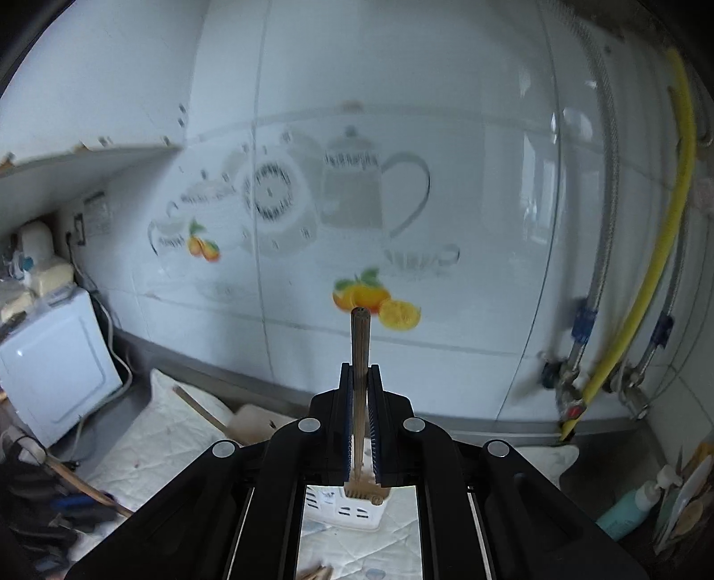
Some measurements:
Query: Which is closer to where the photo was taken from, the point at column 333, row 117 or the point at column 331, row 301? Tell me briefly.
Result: The point at column 333, row 117 is nearer.
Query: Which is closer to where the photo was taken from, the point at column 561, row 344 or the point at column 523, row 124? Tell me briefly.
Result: The point at column 523, row 124 is in front.
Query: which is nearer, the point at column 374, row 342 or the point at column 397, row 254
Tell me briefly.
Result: Should be the point at column 397, row 254.
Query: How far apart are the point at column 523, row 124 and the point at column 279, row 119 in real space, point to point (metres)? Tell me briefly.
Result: Roughly 0.257 meters in a straight line.
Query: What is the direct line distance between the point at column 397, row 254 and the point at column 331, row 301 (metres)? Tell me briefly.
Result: Around 0.094 meters, point to point.
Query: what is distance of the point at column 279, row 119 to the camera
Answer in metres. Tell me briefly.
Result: Its depth is about 0.246 meters.
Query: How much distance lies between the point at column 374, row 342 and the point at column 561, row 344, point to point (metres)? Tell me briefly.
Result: They're about 0.234 meters apart.
